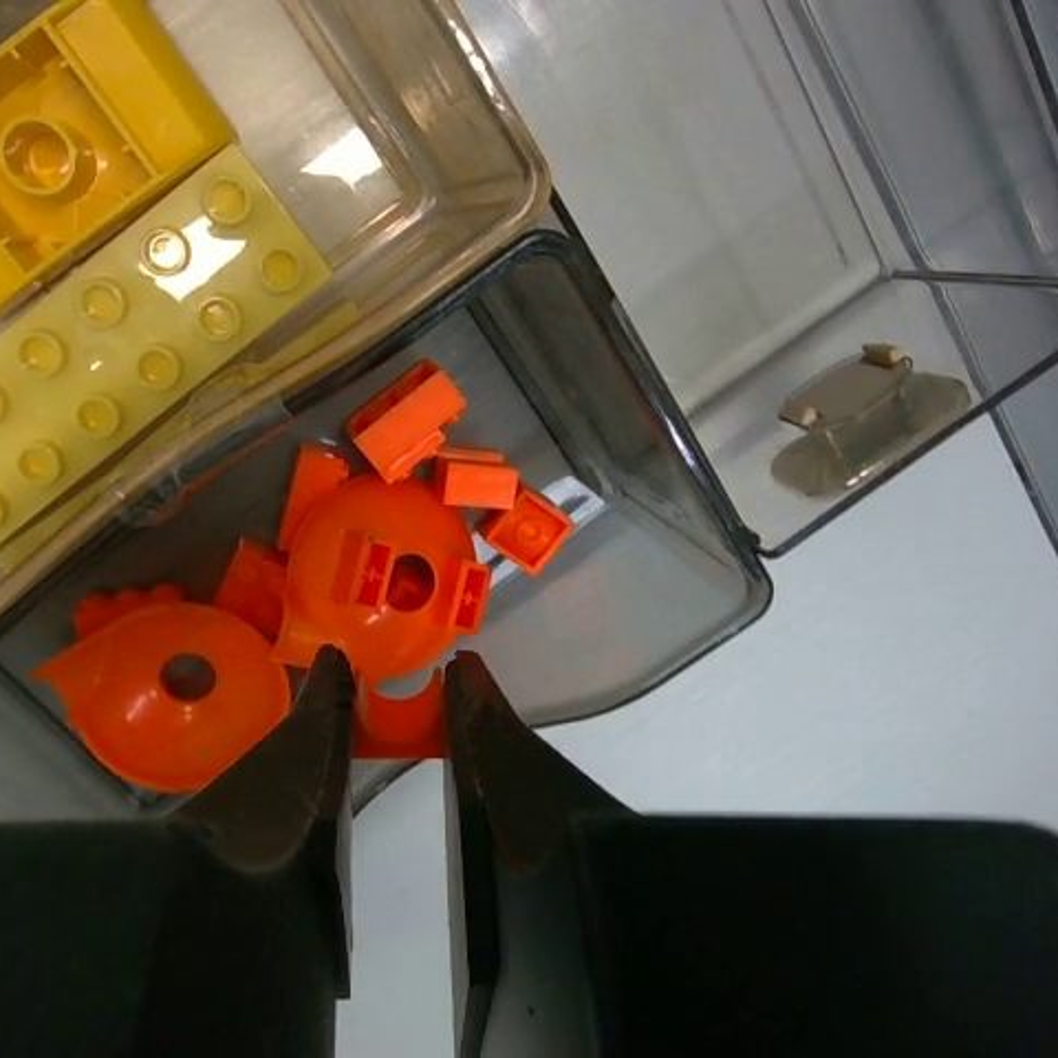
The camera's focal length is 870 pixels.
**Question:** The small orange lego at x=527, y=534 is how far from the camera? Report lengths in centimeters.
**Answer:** 20.0 cm.

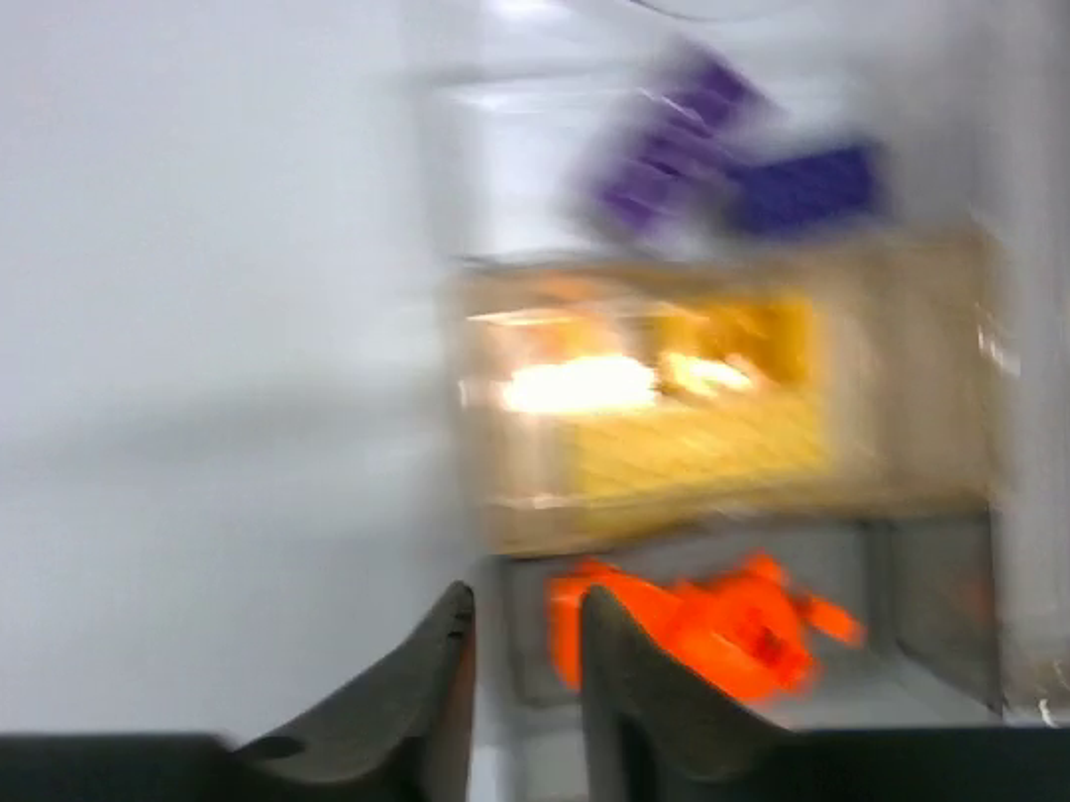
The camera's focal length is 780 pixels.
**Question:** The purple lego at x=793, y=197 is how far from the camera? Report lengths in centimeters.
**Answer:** 25.7 cm.

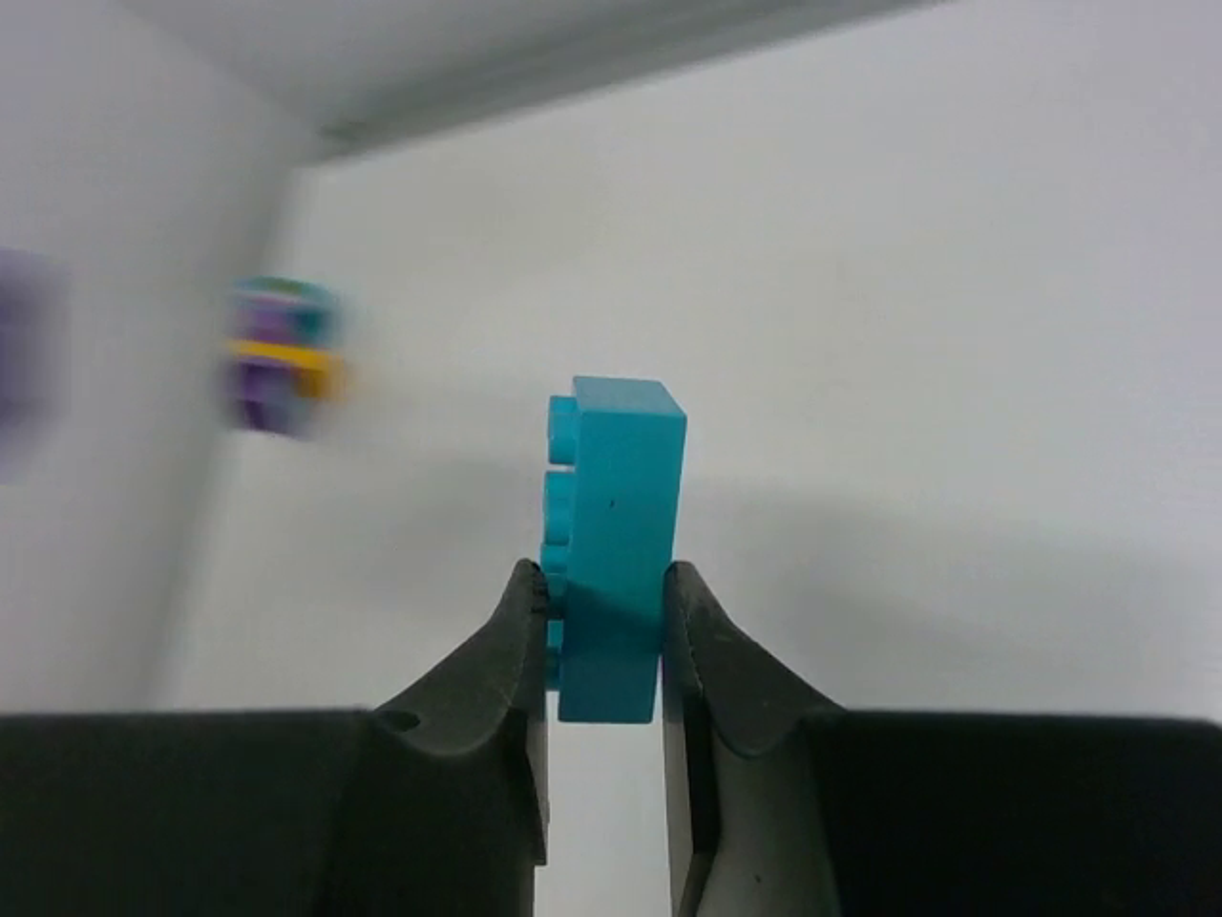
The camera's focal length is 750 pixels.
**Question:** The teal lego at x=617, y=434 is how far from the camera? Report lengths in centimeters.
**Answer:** 13.5 cm.

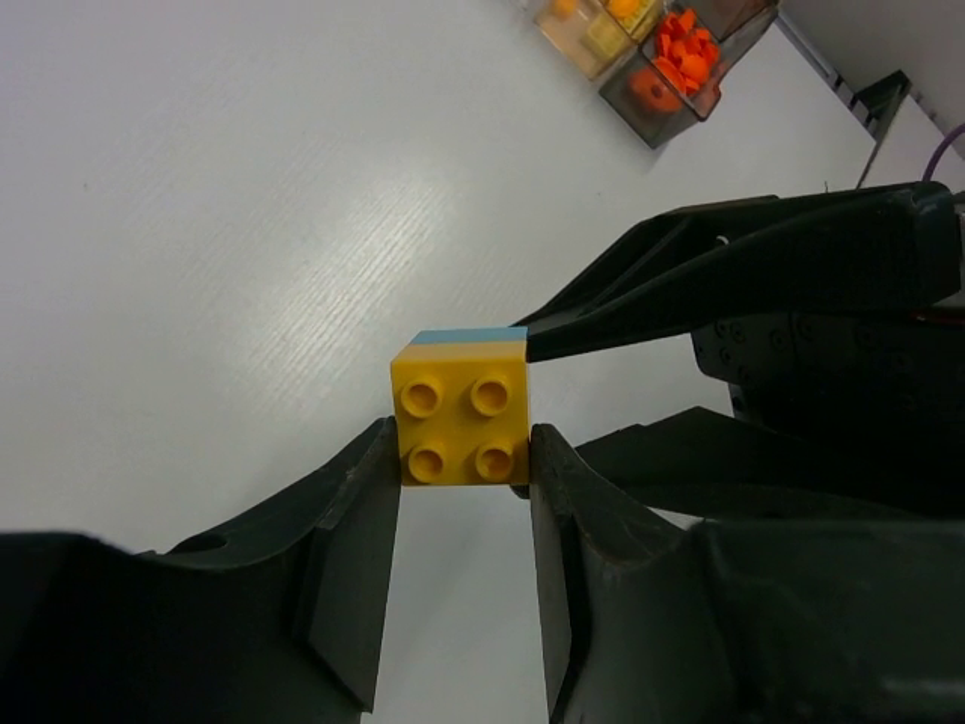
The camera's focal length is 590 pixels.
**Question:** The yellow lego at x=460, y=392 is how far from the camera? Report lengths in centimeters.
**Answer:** 13.8 cm.

